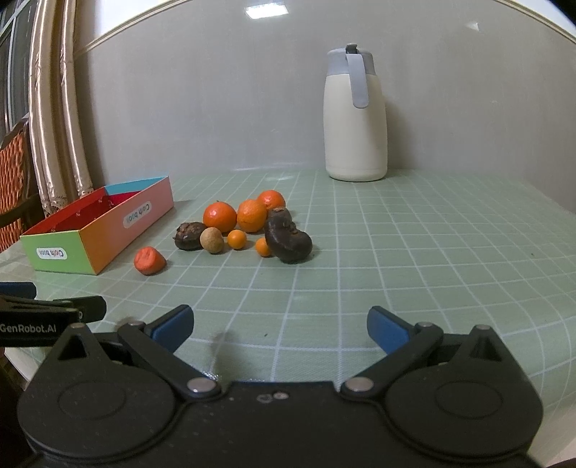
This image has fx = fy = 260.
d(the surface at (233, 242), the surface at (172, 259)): 2.8 in.
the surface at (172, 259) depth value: 10.9 in.
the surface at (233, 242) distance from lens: 10.9 in.
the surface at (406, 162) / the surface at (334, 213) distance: 13.4 in.
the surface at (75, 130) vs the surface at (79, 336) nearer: The surface at (79, 336).
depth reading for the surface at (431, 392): 1.9 in.
